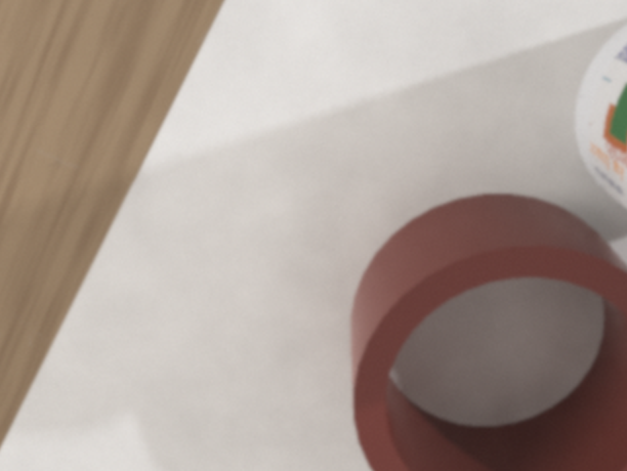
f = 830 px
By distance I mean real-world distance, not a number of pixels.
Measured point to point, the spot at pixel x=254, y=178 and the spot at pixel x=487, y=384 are 10.7 cm apart.
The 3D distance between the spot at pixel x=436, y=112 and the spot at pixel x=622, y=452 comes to 11.5 cm.
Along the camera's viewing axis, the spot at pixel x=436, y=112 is 25.5 cm out.
